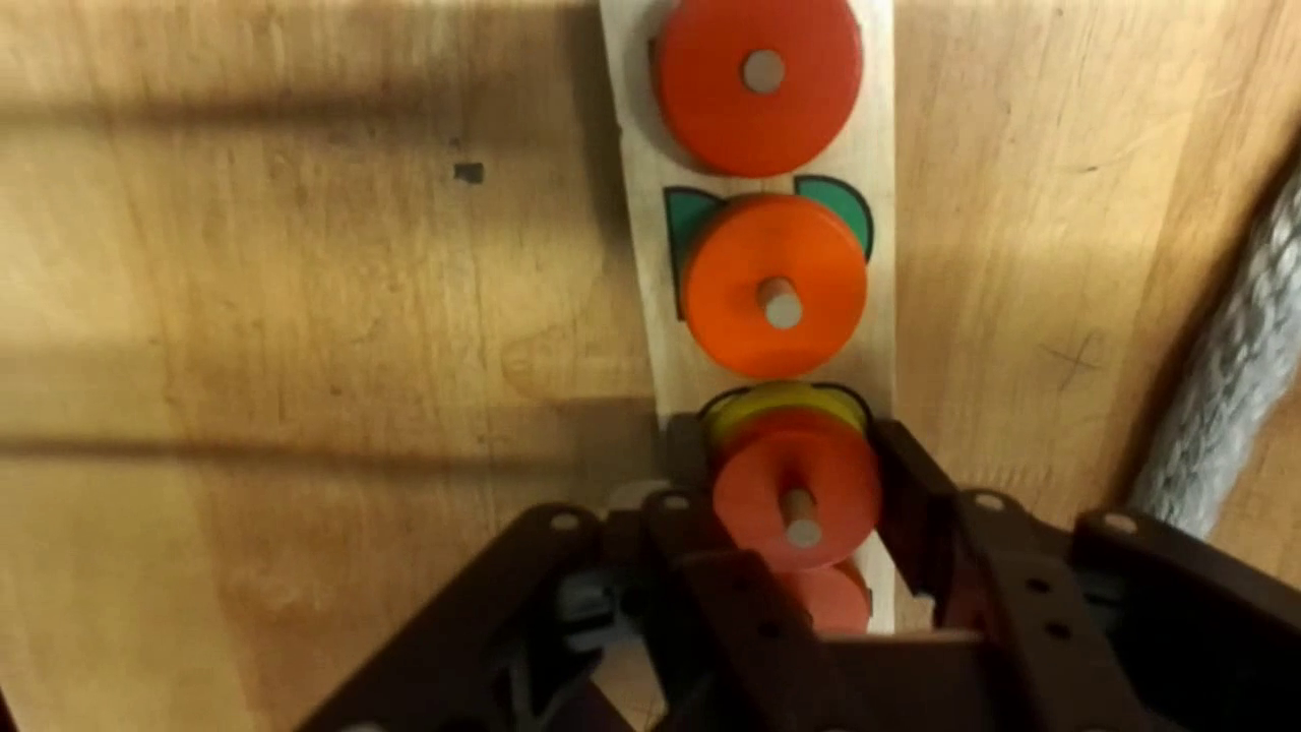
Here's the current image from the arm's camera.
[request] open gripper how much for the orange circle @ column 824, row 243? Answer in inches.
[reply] About 1.4 inches, judging by the image.
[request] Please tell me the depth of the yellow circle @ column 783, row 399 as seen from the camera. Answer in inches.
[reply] Close to 6.0 inches.
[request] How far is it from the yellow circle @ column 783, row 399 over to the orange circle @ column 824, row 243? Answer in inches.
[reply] Best guess: 1.4 inches.
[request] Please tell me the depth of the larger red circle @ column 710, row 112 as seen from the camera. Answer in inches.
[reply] It's about 5.0 inches away.
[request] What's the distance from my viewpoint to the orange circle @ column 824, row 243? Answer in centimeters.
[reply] I'd estimate 13.5 centimeters.
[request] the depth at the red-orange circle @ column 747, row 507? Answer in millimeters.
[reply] Roughly 149 millimeters.
